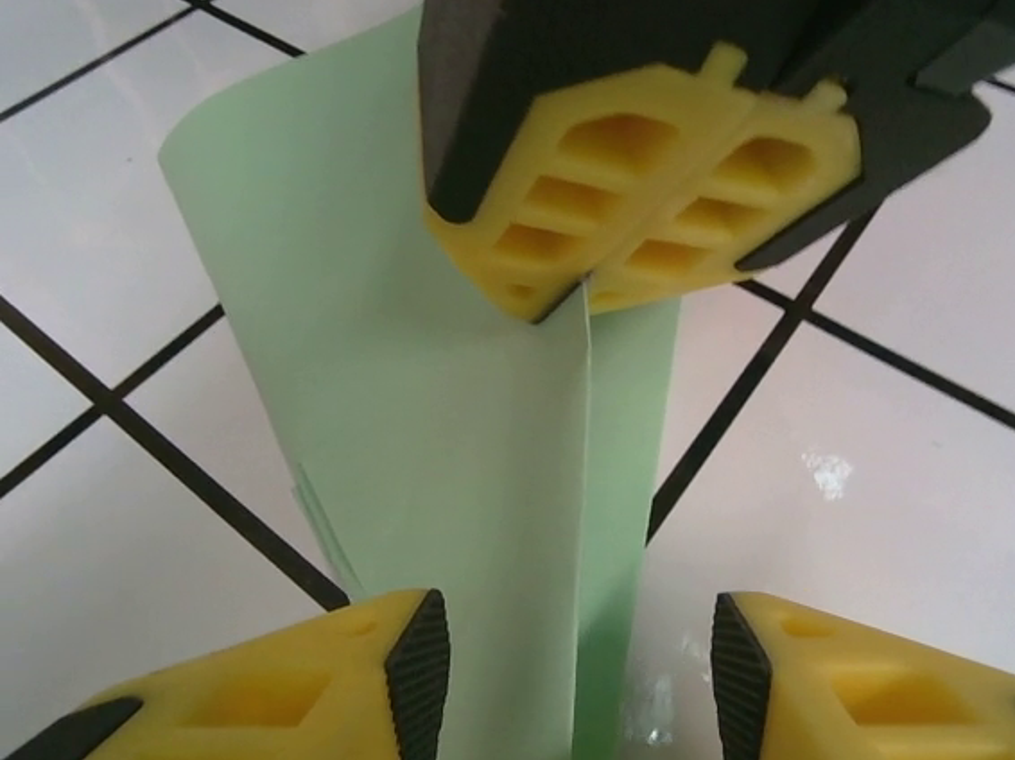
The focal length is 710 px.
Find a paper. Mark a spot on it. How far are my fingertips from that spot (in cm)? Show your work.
Where the fingertips would meet: at (581, 624), depth ≈ 9.4 cm
Paper: at (485, 416), depth ≈ 13.6 cm
Ahead = object depth - fingertip depth = 13.6 - 9.4 = 4.2 cm
Right of the fingertips ≈ -1.8 cm
Down from the fingertips ≈ -2.5 cm
Distance = √(ahead² + right² + down²) = √(4.2² + (-1.8)² + (-2.5)²) = 5.2 cm
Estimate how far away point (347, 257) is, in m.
0.159
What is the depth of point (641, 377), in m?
0.140
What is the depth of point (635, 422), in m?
0.135
